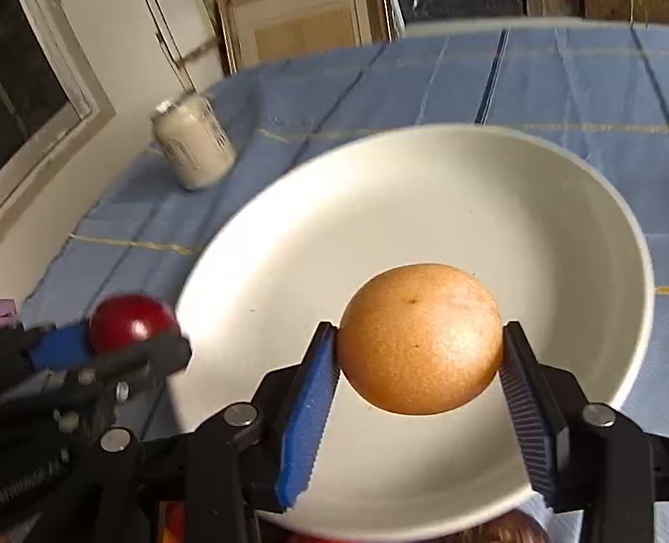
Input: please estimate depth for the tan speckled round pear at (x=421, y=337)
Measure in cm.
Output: Somewhere near 10.5 centimetres.
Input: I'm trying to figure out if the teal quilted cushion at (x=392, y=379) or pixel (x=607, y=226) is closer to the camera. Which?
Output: I don't see the teal quilted cushion anywhere in the frame.
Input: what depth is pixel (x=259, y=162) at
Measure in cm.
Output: The depth is 41.0 centimetres.
